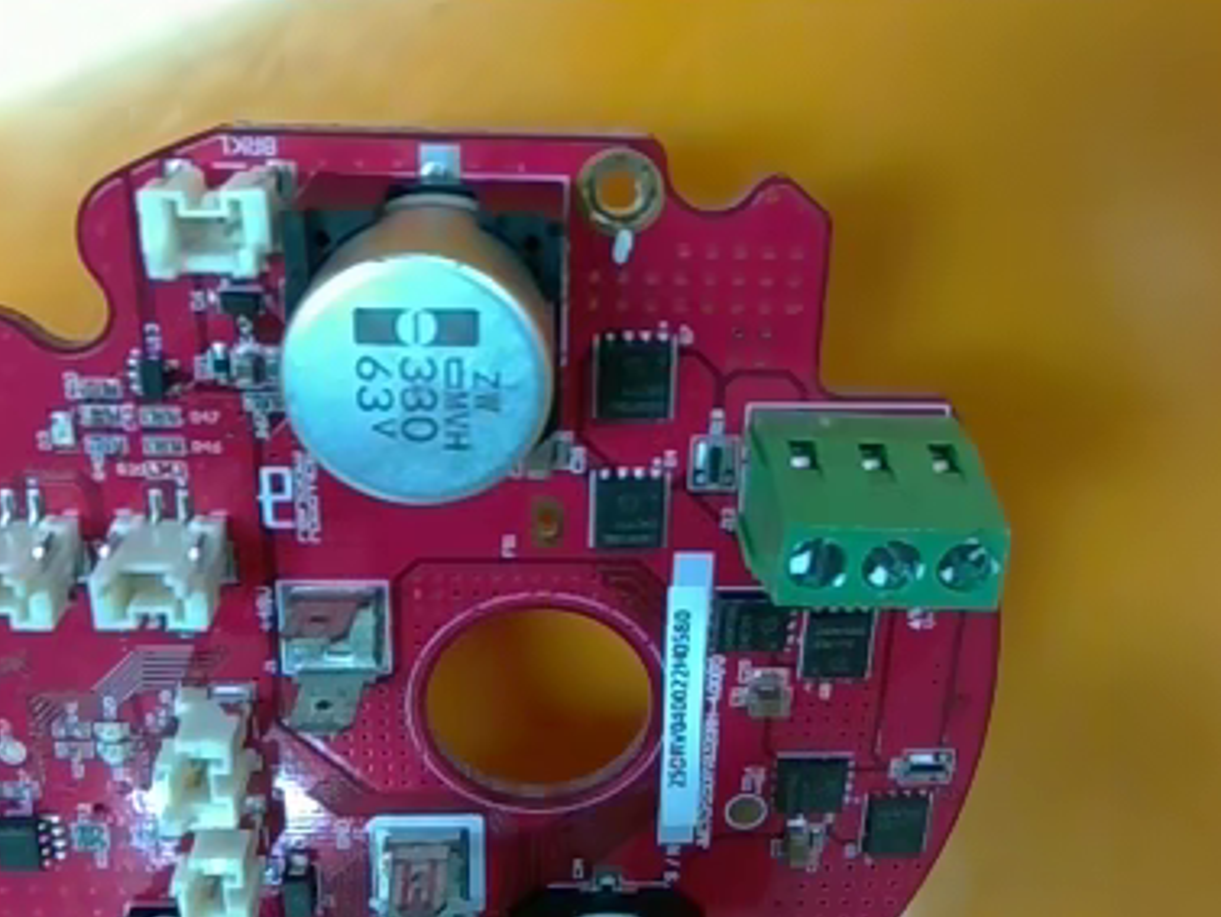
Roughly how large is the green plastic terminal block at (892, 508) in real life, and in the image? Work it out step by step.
Real size ≈ 1.9 cm
Endpoints: (740, 504), (1002, 512)
Apparent size = √((1002 − 740)² + (512 − 504)²) = 262 px
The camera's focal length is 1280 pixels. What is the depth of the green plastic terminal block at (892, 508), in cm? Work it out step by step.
Distance from the camera = focal length × real size ÷ apparent size = 1280 × 1.9 ÷ 262 = 9.3 cm
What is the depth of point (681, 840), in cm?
10.8
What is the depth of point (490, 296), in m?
0.079
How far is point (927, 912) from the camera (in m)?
0.129
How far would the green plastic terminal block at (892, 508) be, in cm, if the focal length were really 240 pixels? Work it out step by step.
Distance from the camera = focal length × real size ÷ apparent size = 240 × 1.9 ÷ 262 = 1.7 cm
